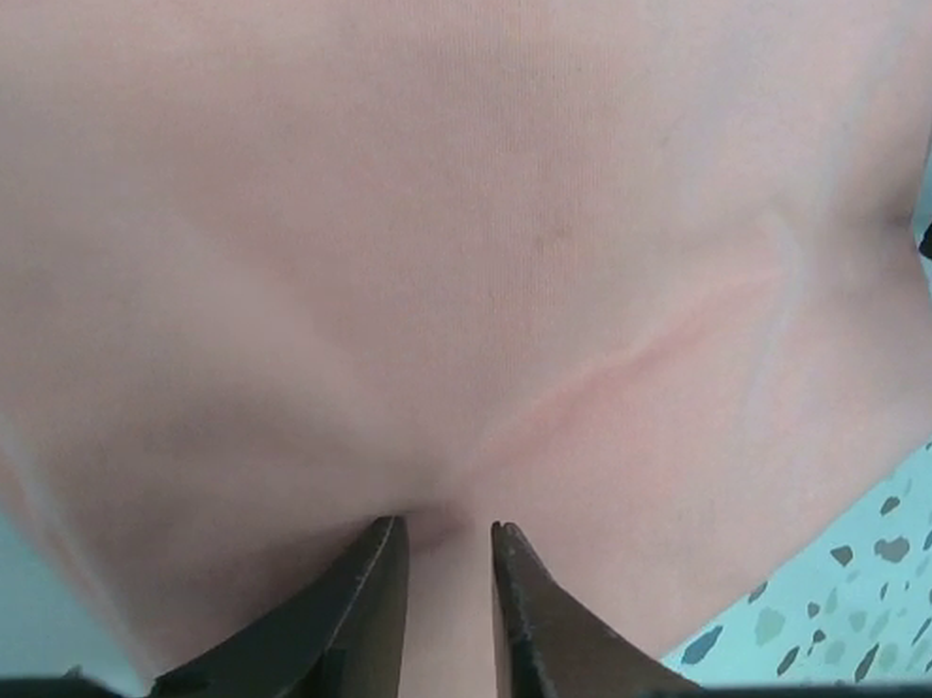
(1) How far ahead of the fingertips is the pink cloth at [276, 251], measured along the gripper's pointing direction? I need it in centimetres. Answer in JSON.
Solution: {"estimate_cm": 2}
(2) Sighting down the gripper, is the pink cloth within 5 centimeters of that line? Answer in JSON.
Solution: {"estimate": false}
